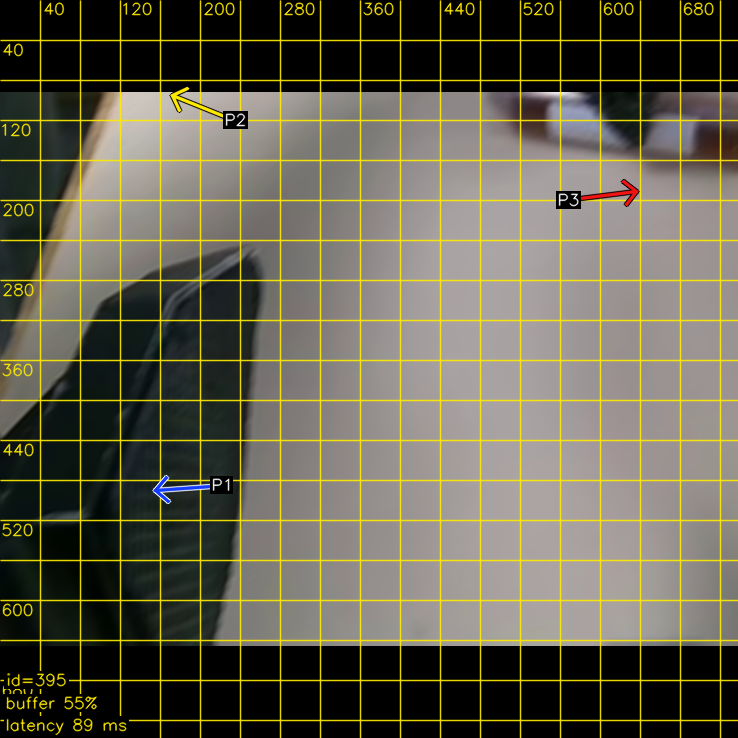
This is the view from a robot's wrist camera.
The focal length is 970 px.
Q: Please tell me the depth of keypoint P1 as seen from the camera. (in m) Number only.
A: 0.071
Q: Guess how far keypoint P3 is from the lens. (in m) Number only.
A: 0.324
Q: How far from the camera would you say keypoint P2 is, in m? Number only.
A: 0.422
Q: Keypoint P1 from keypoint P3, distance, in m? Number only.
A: 0.284
